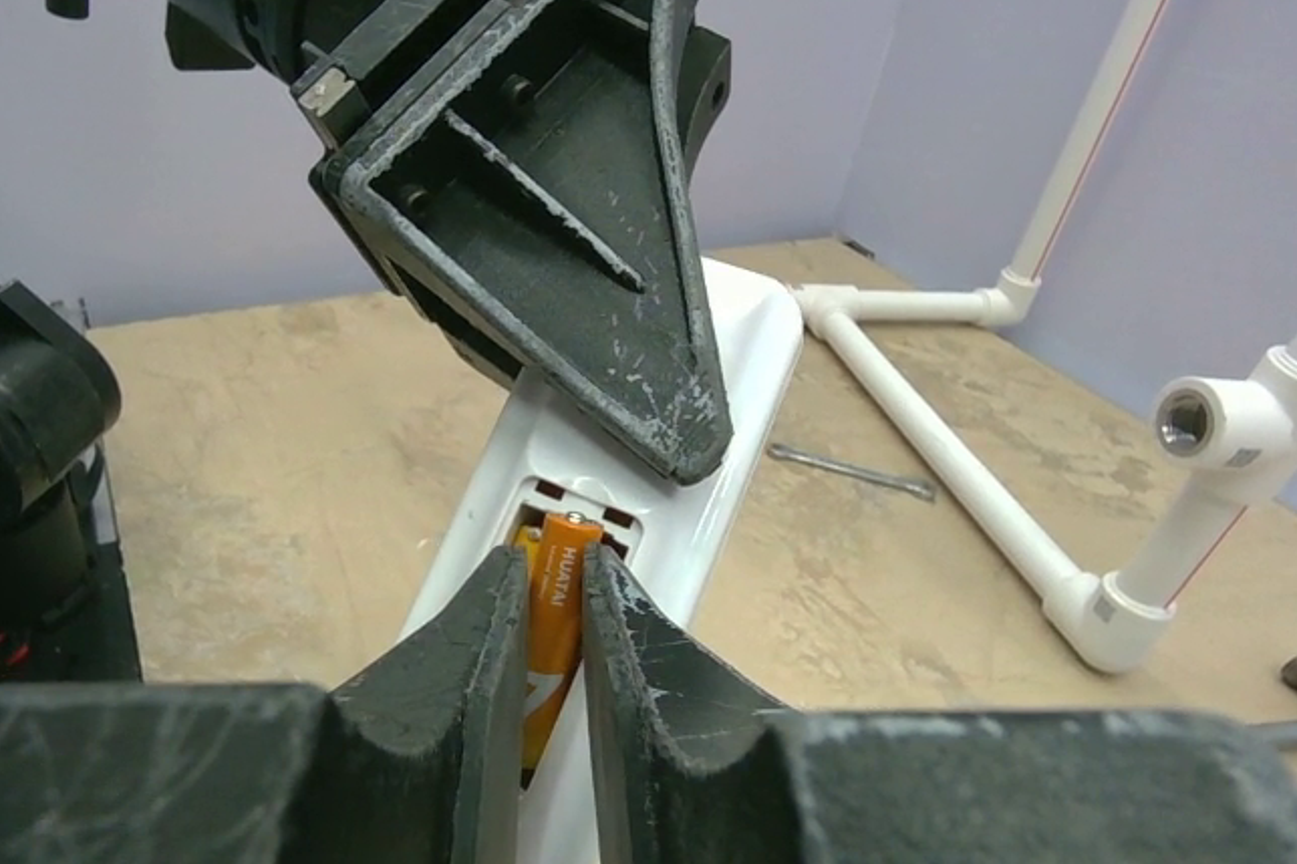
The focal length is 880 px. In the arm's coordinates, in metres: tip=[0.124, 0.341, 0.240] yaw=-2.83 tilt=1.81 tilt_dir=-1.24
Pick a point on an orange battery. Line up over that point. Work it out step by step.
Orange battery: at (556, 615)
Going straight down, the gripper lands at: (556, 567)
Error right in the image ≈ 0.000 m
Error up in the image ≈ -0.006 m
Image right, in the arm's axes = (cos(yaw), sin(yaw)) = (cos(-2.83), sin(-2.83)) = (-0.952, -0.307)
Image up, in the arm's axes = (-sin(yaw), cos(yaw)) = (0.307, -0.952)
Move = error right · image right + error up · image up = 0.000 · (-0.952, -0.307) + (-0.006) · (0.307, -0.952) = (-0.002, 0.006) m
Goal = tip + move = (0.124, 0.341) + (-0.002, 0.006) = (0.122, 0.347) m
Distance to move = √((-0.002)² + 0.006²) = 0.006 m
Lined up already (within 0.02 m)? 0.006 < 0.02, so yes
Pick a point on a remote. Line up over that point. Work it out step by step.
Remote: at (750, 351)
Going straight down, the gripper lands at: (556, 567)
Error right in the image ≈ 0.034 m
Error up in the image ≈ 0.032 m
Image right, in the arm's axes = (cos(yaw), sin(yaw)) = (cos(-2.83), sin(-2.83)) = (-0.952, -0.307)
Image up, in the arm's axes = (-sin(yaw), cos(yaw)) = (0.307, -0.952)
Move = error right · image right + error up · image up = 0.034 · (-0.952, -0.307) + 0.032 · (0.307, -0.952) = (-0.023, -0.041) m
Goal = tip + move = (0.124, 0.341) + (-0.023, -0.041) = (0.101, 0.300) m
Distance to move = √((-0.023)² + (-0.041)²) = 0.047 m
Lined up already (within 0.02 m)? 0.047 ≥ 0.02, so no
